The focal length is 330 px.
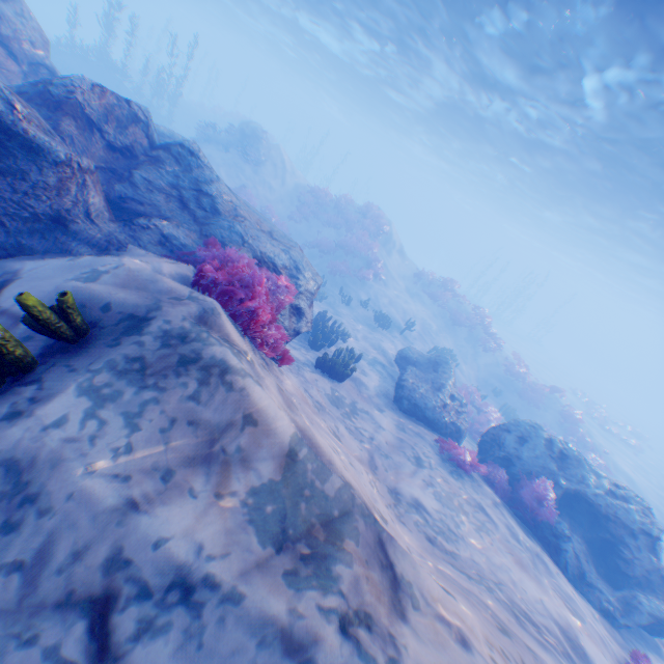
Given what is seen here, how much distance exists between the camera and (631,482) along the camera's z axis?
1889cm

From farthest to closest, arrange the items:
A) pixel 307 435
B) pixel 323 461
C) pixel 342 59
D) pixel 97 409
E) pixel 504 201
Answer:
pixel 504 201 > pixel 342 59 > pixel 307 435 > pixel 323 461 > pixel 97 409

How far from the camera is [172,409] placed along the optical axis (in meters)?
2.98

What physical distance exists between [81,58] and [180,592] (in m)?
34.2

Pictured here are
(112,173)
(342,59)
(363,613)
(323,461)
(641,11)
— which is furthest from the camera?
(342,59)

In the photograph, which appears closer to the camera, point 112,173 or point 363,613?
point 363,613

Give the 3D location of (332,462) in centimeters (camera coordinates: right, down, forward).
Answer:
(1, 155, 394)

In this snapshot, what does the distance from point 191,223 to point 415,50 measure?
19512mm

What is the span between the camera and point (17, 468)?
251 centimetres

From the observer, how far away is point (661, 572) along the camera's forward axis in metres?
8.63

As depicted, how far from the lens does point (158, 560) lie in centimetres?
238

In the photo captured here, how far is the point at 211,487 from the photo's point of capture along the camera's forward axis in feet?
9.23

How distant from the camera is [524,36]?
1248 centimetres

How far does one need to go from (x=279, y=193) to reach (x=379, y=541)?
2340 centimetres

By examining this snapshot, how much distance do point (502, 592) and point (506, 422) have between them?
6.31m

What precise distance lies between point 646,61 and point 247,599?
16476mm

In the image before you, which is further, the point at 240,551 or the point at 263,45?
the point at 263,45

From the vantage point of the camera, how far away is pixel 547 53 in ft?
41.2

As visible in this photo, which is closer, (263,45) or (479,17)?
(479,17)

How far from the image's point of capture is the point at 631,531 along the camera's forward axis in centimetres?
860

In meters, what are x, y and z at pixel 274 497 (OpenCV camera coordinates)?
(-0.51, 1.47, 2.95)

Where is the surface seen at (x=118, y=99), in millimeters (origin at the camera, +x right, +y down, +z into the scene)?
(-4648, -5078, 7238)

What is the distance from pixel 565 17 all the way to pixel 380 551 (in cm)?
1576
